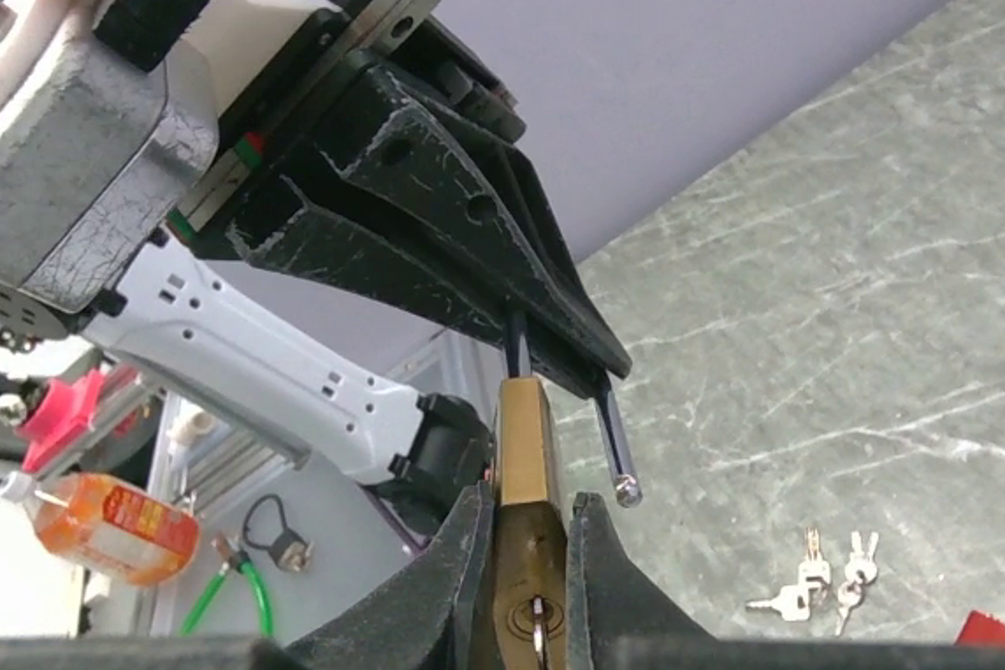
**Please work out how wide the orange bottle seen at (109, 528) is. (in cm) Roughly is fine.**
My estimate is 10 centimeters.

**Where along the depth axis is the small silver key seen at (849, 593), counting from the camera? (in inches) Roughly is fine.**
Around 18 inches.

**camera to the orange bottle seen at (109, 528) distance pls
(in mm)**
The camera is 817 millimeters from the orange bottle seen at (109, 528).

